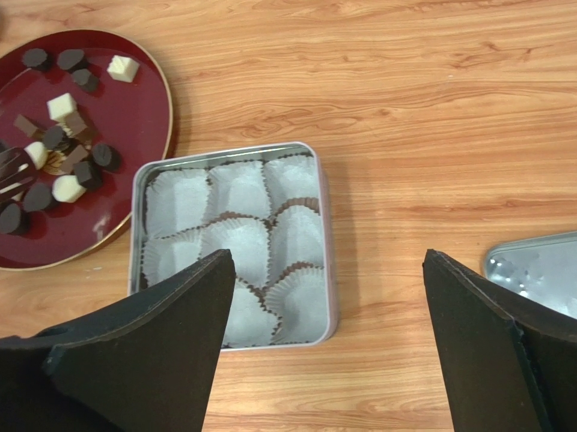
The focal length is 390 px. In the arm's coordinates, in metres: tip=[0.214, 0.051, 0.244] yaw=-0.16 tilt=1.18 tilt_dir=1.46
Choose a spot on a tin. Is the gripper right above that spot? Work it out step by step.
Tin: at (328, 234)
Going straight down, the gripper lands at: (358, 303)
Error right in the picture ≈ -0.025 m
Error up in the picture ≈ 0.062 m
Picture right, in the arm's axes = (cos(yaw), sin(yaw)) = (cos(-0.16), sin(-0.16)) = (0.987, -0.159)
Picture up, in the arm's axes = (-sin(yaw), cos(yaw)) = (0.159, 0.987)
Move = error right × picture right + error up × picture up = -0.025 × (0.987, -0.159) + 0.062 × (0.159, 0.987) = (-0.015, 0.065) m
Goal = tip + move = (0.214, 0.051) + (-0.015, 0.065) = (0.199, 0.116) m
Length of the move = √((-0.015)² + 0.065²) = 0.067 m
Lined up (within 0.02 m)? 0.067 ≥ 0.02, so no
